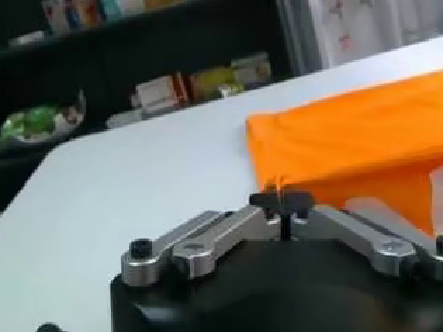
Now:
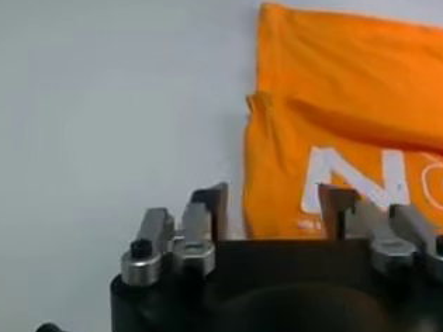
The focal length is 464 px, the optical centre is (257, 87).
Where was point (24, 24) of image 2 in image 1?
[94, 209]
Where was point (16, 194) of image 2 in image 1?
out of view
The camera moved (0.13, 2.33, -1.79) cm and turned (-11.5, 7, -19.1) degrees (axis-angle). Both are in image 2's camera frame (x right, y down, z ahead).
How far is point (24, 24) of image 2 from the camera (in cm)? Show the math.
Match in image 1: (94, 209)
Lens distortion: small
With the camera's turn undone = (94, 209) rotated by (11.5, -7, 19.1) degrees = (15, 48)
Shift in y = 48 - 24 = 24 px
Pixels from centre = 48 - 87 = -39 px
Depth = (focal length × move down - pixels from centre × move ahead) / shift = (464 × 2.33 - (-39) × (-1.79)) / 24 = (1081.12 - 69.81) / 24 = 1011.31 / 24 = 42.1 cm
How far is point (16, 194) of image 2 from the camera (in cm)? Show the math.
Match in image 1: out of view, so can't triangulate
Depth by eye ≈ 24.1 cm
